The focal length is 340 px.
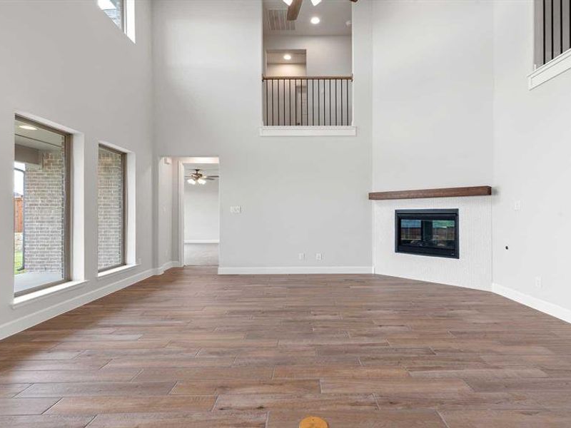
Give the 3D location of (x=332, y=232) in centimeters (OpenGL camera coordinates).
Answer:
(92, -35, -648)

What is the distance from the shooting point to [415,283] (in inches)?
215

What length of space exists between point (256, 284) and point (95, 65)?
3.88 metres

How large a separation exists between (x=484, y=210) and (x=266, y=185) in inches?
147

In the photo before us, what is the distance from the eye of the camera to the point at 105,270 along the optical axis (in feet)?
17.3

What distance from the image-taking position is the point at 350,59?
8.14 metres

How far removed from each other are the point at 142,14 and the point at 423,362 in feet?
22.8

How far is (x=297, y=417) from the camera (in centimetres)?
194

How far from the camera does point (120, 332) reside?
11.1ft

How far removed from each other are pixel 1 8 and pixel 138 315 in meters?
3.25

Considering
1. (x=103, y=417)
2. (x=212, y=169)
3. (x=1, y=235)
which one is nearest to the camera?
(x=103, y=417)

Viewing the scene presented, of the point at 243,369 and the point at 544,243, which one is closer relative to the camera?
the point at 243,369

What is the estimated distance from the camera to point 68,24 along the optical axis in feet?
13.7

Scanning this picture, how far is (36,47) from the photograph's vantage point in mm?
3685

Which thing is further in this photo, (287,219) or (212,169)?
(212,169)

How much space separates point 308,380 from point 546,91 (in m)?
4.12

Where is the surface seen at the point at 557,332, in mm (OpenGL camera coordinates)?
(2625, -1149, -3142)

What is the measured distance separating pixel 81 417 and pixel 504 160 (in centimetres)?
528

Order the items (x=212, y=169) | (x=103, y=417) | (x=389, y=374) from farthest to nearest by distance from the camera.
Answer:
(x=212, y=169), (x=389, y=374), (x=103, y=417)

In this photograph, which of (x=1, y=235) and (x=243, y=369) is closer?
(x=243, y=369)

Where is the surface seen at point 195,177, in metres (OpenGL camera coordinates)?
(-3.02, 1.24, -11.57)

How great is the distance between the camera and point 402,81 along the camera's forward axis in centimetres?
593

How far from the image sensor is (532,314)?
369cm
